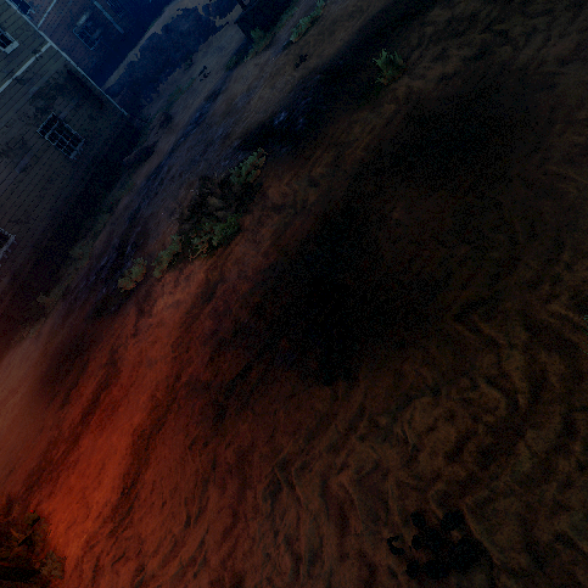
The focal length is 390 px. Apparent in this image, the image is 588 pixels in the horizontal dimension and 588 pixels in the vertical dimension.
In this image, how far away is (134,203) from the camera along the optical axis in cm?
1252

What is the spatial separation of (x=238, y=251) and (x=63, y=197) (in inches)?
503

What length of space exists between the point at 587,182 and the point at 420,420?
7.44ft

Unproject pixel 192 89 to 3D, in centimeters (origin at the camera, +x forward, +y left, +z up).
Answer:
(1717, 450, 894)

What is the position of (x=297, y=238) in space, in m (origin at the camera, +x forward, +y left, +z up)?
(5.41, -0.03, 0.76)

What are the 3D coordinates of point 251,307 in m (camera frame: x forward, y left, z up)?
(5.15, 0.59, -0.19)

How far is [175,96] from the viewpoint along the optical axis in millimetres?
18287

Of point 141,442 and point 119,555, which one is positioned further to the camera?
point 141,442

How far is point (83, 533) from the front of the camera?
467cm

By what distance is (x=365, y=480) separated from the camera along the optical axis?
117 inches

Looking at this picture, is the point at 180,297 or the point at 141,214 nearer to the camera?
the point at 180,297

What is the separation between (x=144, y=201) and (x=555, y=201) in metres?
11.2

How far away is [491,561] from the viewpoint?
2.28 m

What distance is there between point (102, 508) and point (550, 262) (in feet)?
18.1

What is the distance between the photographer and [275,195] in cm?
643

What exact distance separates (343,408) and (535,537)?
1.55 m

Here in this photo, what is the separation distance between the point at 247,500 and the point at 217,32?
921 inches

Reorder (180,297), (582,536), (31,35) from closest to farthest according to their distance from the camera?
(582,536), (180,297), (31,35)

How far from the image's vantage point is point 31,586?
14.6 ft

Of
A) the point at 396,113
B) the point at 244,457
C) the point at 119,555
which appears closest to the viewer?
the point at 244,457

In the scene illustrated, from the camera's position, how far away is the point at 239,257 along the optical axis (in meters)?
6.14

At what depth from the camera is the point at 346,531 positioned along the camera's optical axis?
2.83 metres

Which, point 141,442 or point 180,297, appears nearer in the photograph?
point 141,442
